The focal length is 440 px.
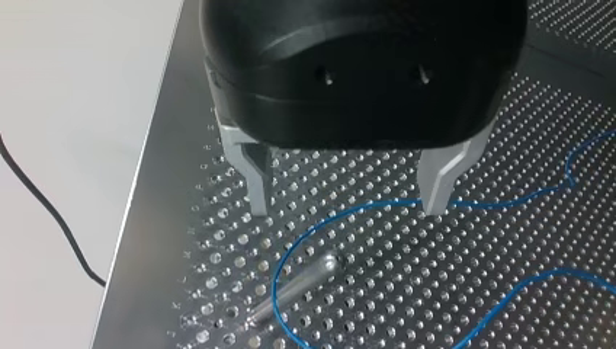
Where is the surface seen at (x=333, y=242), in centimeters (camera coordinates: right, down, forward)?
(1.9, 4.9, 40.3)

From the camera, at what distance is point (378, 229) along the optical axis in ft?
1.40

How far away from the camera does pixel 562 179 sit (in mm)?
563

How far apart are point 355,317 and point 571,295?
0.877ft

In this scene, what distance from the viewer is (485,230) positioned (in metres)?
0.48

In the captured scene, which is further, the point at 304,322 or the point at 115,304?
the point at 304,322

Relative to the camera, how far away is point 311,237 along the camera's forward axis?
39.7 centimetres

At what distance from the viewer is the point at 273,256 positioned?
0.38 metres

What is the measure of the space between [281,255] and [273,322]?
5.6 cm

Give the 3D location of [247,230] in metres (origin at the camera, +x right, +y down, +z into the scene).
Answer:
(-0.056, 0.036, 0.378)

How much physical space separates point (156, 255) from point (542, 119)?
522mm

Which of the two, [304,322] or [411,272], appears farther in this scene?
[411,272]

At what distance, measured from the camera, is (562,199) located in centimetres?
54.7

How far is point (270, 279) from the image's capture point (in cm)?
36.8

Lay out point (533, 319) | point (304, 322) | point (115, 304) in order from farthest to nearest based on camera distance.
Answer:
point (533, 319) → point (304, 322) → point (115, 304)

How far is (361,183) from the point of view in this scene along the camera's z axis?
1.453ft

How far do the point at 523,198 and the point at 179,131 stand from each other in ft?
1.28

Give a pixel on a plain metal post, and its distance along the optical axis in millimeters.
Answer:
(302, 284), 242 millimeters
